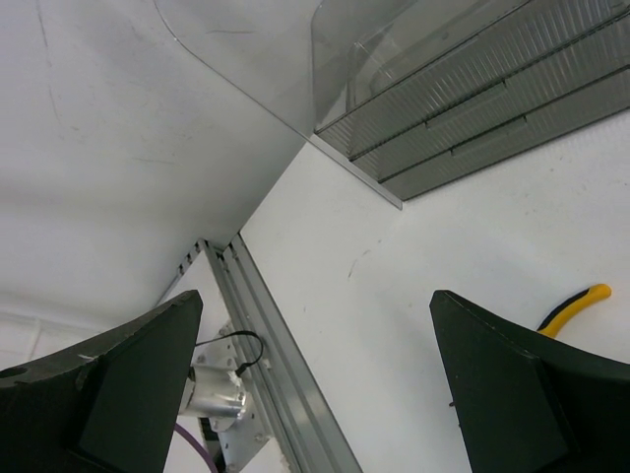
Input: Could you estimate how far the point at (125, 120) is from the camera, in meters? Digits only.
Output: 0.620
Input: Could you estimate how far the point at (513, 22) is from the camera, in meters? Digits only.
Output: 0.251
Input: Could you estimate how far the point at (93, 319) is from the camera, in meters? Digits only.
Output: 0.794
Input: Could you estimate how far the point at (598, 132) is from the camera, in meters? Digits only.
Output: 0.338
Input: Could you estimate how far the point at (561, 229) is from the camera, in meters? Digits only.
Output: 0.331
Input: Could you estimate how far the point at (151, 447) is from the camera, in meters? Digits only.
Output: 0.106
